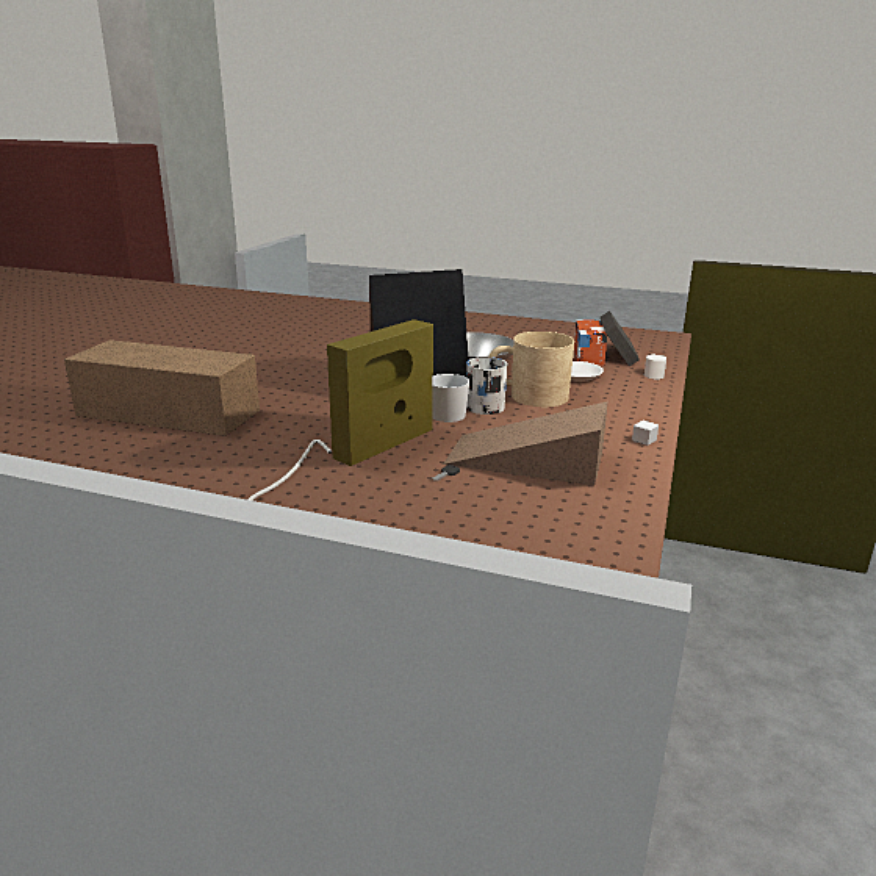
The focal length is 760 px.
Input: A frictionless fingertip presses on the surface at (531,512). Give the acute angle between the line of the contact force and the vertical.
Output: 0°.
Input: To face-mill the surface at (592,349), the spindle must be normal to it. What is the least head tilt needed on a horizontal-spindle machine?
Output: 0°.
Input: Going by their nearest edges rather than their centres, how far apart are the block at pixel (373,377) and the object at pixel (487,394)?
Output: 8 cm.
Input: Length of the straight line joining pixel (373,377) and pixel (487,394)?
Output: 19 cm.
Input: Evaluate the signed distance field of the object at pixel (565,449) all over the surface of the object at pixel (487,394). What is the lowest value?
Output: 8 cm.
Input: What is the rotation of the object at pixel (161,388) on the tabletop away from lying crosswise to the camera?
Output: 16°.
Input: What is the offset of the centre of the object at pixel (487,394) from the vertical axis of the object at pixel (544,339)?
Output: 9 cm.
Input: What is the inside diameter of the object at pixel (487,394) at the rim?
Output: 5 cm.
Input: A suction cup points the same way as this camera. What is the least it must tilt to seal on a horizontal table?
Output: 66°.
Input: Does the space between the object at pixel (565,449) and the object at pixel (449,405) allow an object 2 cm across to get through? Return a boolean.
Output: True
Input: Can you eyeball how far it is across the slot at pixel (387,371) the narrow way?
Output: 4 cm.
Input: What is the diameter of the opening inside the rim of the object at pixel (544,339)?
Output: 8 cm.
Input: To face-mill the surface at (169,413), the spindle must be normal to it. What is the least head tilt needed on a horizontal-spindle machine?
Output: 0°.
